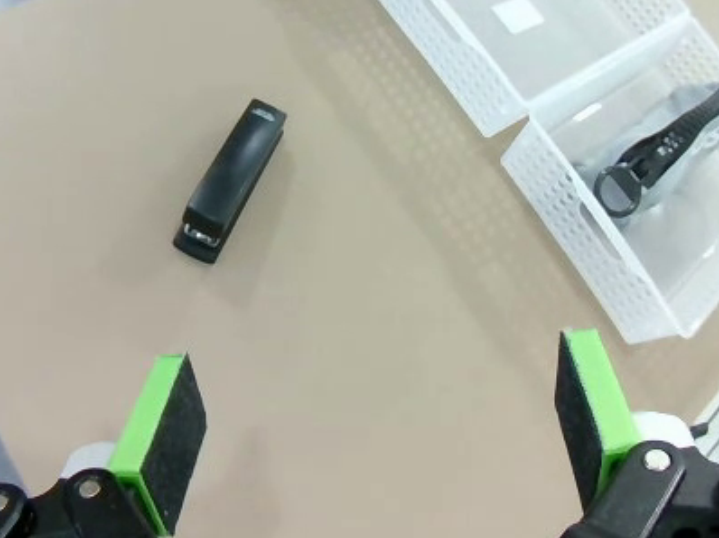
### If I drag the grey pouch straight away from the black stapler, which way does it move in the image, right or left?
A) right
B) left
A

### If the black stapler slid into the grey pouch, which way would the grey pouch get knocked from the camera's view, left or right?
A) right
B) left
A

